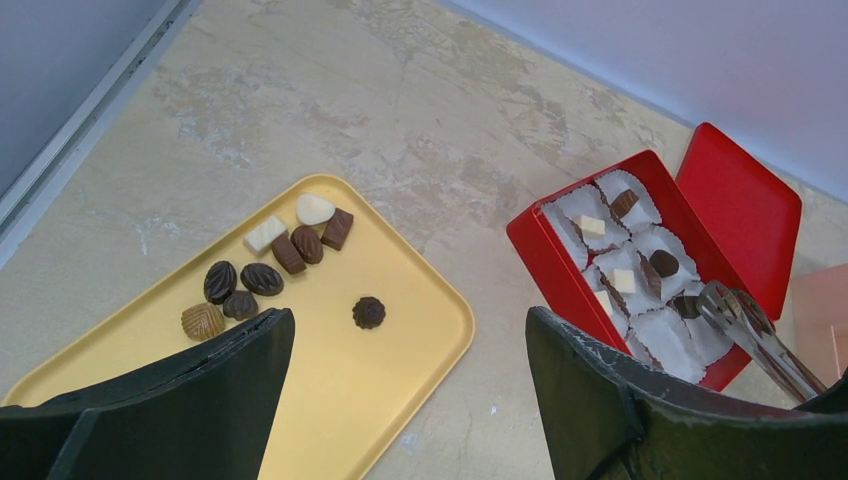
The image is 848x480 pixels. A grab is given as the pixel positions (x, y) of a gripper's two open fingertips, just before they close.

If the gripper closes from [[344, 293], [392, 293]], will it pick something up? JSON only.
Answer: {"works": false, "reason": "slips"}

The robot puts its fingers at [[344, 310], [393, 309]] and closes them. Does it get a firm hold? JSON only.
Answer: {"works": true}

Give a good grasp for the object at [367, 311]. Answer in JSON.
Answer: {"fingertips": [[342, 312], [395, 314]]}

